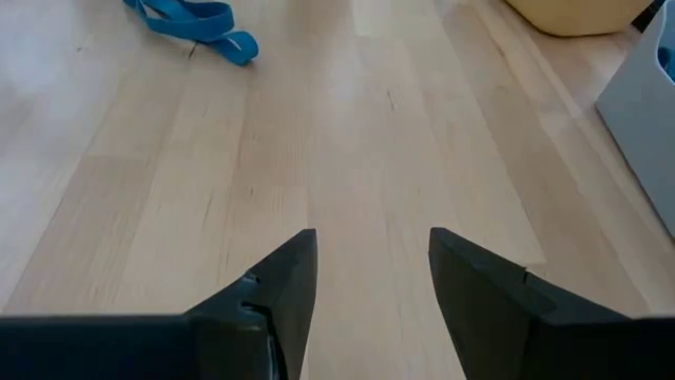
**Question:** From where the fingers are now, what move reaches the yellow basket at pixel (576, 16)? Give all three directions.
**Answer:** 226 mm to the right, 99 mm up, 284 mm forward

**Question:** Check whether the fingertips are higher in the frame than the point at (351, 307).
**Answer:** yes

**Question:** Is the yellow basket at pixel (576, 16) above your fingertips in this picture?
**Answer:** yes

